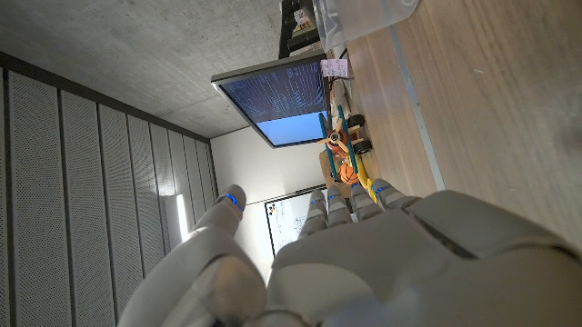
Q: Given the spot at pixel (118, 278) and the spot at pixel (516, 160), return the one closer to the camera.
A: The spot at pixel (516, 160).
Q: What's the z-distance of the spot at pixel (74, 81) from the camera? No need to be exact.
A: 1.3 m.
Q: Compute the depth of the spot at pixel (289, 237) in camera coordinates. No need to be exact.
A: 2.1 m.
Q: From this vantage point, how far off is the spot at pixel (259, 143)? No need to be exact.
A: 2.5 m.
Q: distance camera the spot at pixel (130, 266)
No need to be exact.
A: 1.4 m.
